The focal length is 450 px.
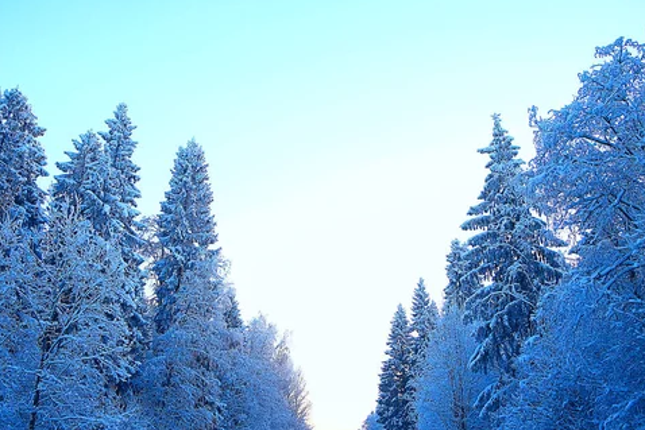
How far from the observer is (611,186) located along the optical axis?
8.85m

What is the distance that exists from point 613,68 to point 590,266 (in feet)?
14.2

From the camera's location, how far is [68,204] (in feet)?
56.9

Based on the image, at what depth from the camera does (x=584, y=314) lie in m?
7.89

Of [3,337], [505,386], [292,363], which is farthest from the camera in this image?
[292,363]

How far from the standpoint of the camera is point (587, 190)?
29.6 feet

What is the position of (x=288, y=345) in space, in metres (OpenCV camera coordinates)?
(-4.17, 15.96, 55.32)

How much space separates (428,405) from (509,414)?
1090cm

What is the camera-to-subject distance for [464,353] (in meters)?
25.1

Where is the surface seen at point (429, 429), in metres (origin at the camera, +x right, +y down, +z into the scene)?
(6.10, 12.13, 25.64)

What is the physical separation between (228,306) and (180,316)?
10.7 ft

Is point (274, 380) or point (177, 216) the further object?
point (274, 380)

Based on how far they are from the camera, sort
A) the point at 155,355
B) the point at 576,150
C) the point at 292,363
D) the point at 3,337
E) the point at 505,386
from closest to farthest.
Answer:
the point at 576,150
the point at 3,337
the point at 505,386
the point at 155,355
the point at 292,363

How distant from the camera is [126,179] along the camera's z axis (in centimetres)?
2319

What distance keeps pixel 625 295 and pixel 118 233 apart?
20.2 metres

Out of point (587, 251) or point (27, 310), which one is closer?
point (587, 251)

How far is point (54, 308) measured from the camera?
14.7 meters

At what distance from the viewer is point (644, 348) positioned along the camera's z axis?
276 inches

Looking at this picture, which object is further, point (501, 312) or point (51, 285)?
point (501, 312)

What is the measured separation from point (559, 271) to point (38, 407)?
61.6 feet

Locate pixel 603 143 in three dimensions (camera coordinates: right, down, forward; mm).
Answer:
(5622, -1433, 8718)

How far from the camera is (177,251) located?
2496 centimetres

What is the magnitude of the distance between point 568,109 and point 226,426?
27.0 meters
